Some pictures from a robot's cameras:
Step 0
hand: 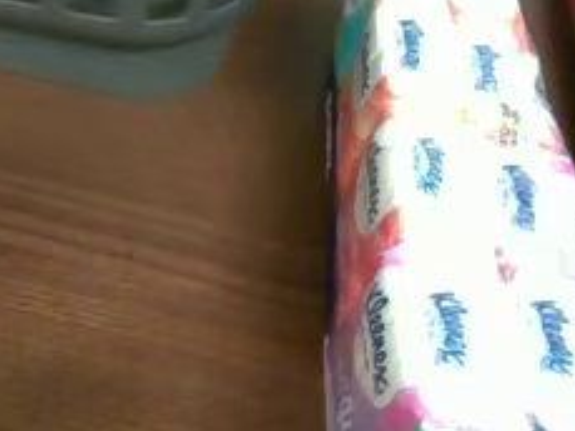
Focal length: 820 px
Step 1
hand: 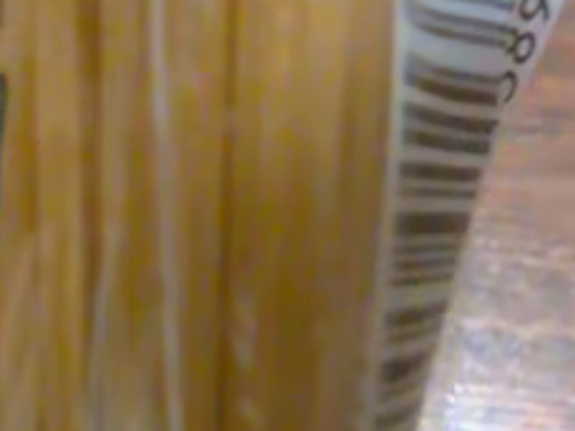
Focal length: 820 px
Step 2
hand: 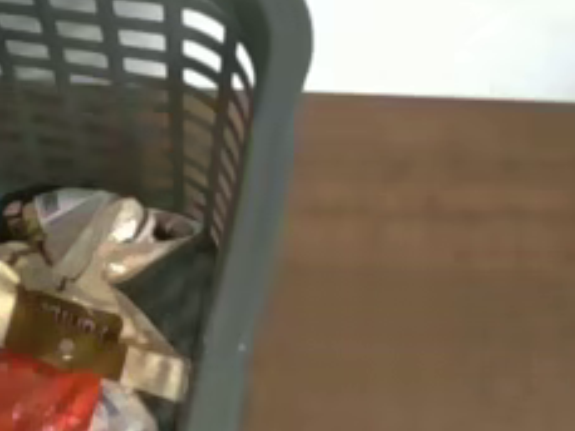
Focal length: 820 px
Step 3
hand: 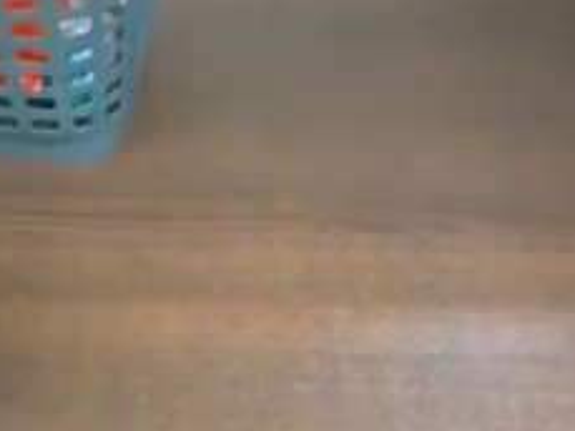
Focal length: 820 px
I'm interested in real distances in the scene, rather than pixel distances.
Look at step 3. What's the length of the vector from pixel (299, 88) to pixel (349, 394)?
28.4 centimetres.

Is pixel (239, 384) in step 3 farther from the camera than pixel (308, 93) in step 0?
Yes.

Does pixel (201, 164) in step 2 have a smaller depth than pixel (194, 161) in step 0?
No.

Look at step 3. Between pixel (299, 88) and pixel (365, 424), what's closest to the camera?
Pixel (365, 424).

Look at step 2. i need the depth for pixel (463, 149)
67.2 centimetres.

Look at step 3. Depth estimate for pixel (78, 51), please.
53.2 centimetres.

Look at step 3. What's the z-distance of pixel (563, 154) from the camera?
67.2 centimetres.

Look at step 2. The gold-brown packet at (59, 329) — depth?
44.2 centimetres.

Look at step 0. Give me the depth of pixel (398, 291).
21.1 centimetres.

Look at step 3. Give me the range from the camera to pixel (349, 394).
51.8 centimetres.

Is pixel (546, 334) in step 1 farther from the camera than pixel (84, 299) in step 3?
No.

